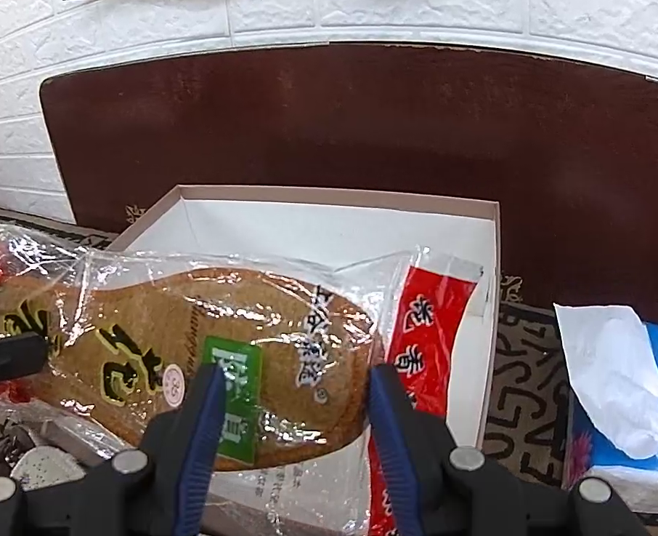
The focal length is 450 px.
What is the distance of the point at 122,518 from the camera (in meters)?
0.060

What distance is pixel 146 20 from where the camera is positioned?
444mm

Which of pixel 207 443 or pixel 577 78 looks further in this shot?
pixel 577 78

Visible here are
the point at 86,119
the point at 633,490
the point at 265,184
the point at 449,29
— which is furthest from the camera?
the point at 86,119

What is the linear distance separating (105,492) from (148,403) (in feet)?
0.306

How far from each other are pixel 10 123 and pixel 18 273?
0.689m

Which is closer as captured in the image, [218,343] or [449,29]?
[218,343]

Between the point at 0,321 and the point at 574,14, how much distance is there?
46.3 centimetres

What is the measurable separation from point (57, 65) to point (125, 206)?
0.251m

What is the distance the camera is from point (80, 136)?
0.567 meters

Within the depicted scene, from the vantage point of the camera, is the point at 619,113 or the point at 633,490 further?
the point at 619,113

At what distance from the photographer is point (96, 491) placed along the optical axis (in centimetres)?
6.5

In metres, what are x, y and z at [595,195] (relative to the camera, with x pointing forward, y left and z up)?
(0.333, -0.232, 0.061)

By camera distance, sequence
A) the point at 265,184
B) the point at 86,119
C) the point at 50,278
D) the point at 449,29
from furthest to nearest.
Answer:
the point at 86,119 > the point at 265,184 > the point at 449,29 > the point at 50,278

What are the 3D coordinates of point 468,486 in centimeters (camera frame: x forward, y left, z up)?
(7.0, -2.5, -3.9)

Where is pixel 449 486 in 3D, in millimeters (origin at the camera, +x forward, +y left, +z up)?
(73, -23, -40)

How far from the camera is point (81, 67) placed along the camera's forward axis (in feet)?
1.691

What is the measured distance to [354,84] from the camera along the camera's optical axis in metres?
0.376

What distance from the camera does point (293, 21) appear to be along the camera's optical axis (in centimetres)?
39.4

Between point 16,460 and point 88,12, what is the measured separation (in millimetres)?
541

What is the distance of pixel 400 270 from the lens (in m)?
0.137

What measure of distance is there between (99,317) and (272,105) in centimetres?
31.6

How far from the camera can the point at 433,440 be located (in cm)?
8.6
